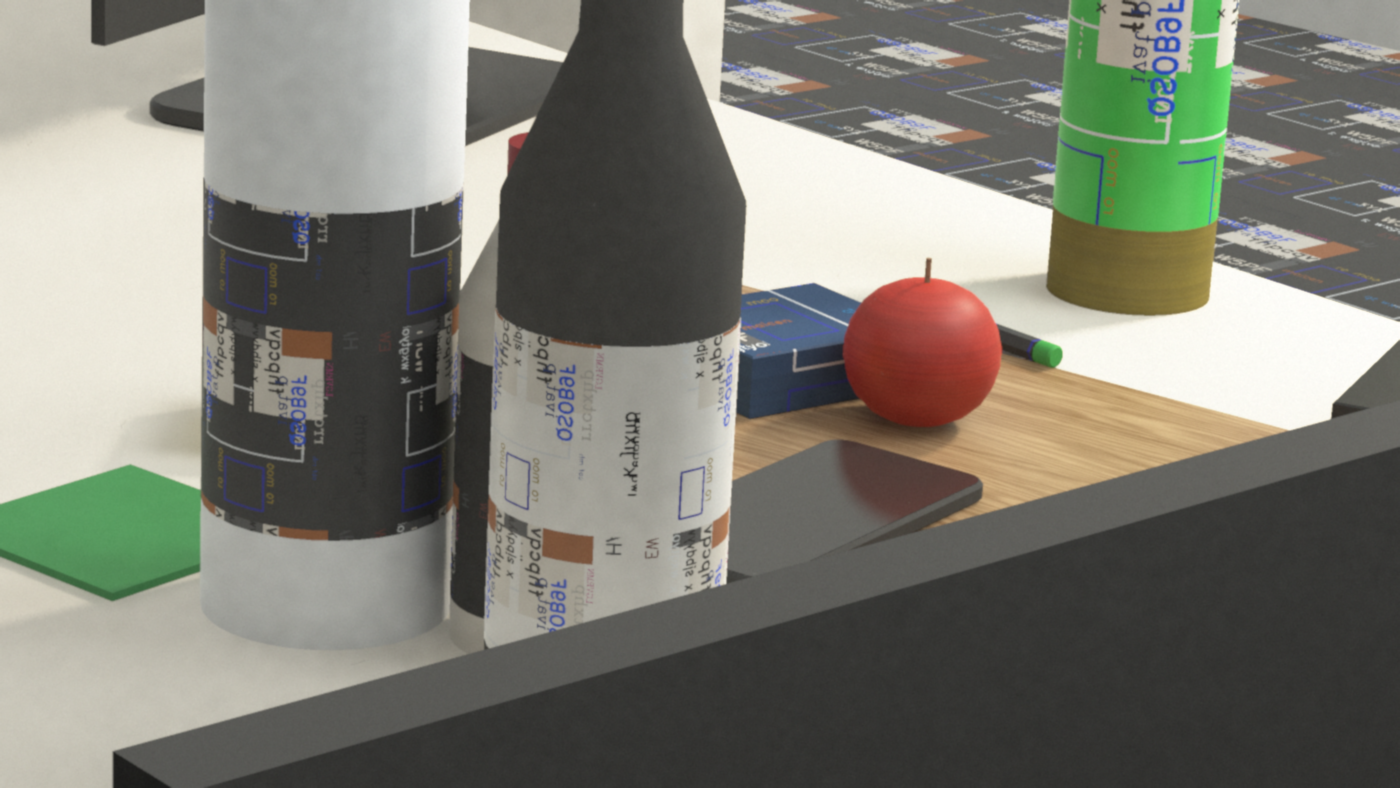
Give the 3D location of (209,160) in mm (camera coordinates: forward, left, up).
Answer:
(1239, 164, 78)

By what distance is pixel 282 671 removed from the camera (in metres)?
1.247

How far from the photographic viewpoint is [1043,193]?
4528mm

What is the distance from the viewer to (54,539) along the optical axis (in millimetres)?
1344

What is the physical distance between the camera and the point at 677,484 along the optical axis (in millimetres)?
1133

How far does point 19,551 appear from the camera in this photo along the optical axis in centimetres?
133.1

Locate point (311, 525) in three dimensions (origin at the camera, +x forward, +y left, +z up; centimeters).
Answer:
(125.2, 13.1, -4.4)

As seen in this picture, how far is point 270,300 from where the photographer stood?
123.0 cm

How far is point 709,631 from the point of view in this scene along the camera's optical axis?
0.659 metres

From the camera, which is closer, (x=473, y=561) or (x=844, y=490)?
(x=473, y=561)

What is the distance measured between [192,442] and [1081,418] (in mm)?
369

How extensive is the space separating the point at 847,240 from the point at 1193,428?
29.3cm

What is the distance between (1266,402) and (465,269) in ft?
1.235

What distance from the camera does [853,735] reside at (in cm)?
68.6

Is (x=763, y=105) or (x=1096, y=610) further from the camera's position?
(x=763, y=105)

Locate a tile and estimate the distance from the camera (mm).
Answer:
(107, 532), 1353 mm

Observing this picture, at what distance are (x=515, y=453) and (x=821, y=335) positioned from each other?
1.385 feet
